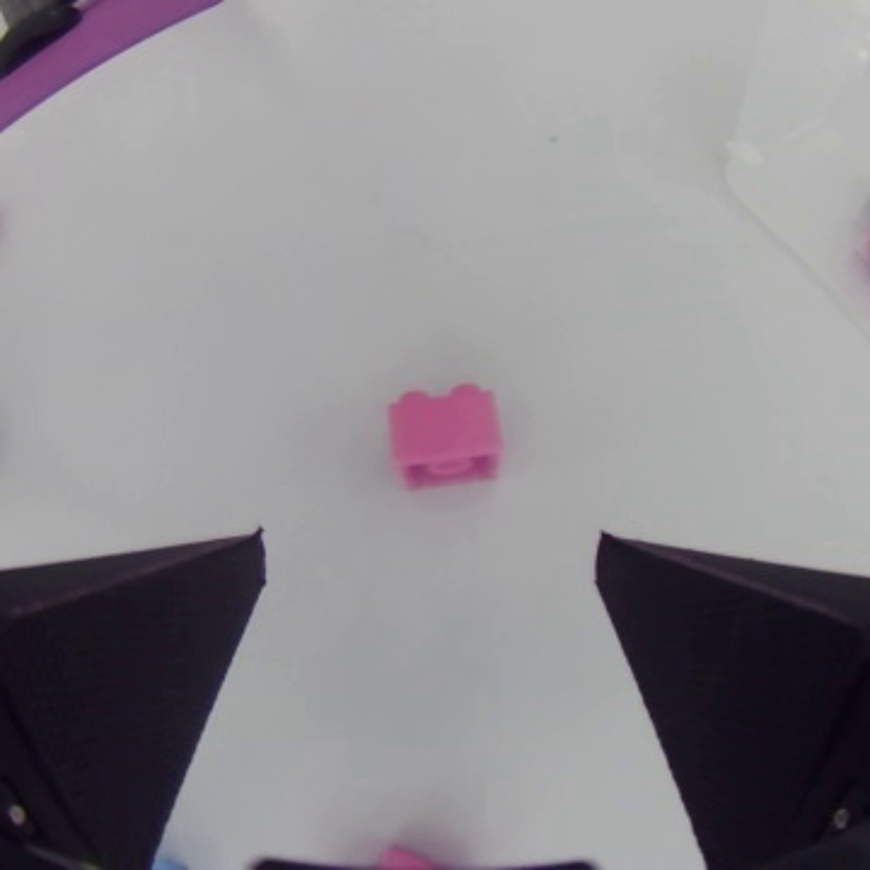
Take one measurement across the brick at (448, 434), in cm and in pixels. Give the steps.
Actual size ~ 3.1 cm
Edges: (390, 443), (497, 427)
Apparent size = sqrt((497 - 390)**2 + (443 - 427)**2) = 108 px
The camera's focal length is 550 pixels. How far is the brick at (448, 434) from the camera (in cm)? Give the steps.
Depth = focal length * actual size / apparent size = 550 * 3.1 / 108 = 15.8 cm
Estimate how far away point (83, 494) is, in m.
0.19
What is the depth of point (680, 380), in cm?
19.3
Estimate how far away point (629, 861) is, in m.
0.13
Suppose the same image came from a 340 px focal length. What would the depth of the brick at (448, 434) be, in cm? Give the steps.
Depth = focal length * actual size / apparent size = 340 * 3.1 / 108 = 9.8 cm
